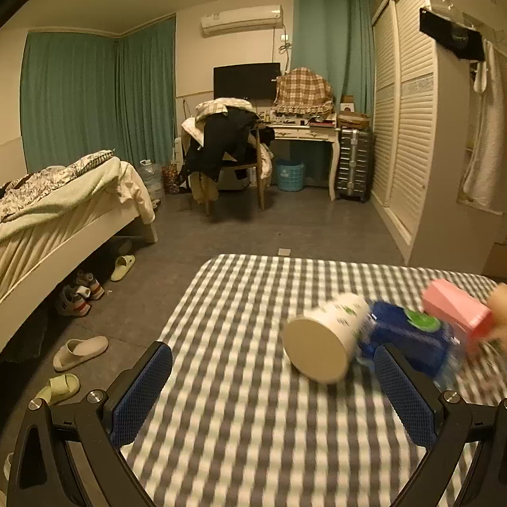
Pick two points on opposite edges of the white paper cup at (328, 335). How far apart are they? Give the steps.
Actual size ≈ 6.4 cm
Edges: (290, 319), (355, 346)
Size in the image = √((355 − 290)² + (346 − 319)²) = 70 px
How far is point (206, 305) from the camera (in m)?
0.310
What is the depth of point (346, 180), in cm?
213.2
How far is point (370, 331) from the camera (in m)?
0.208
